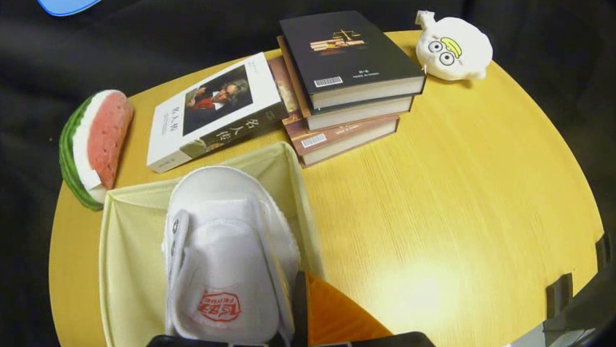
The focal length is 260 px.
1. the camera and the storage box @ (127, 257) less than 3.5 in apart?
No
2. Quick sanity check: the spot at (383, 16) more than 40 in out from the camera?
No
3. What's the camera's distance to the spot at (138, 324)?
7.1 in
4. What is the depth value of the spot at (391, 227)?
13.1 in
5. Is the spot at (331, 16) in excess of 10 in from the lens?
Yes
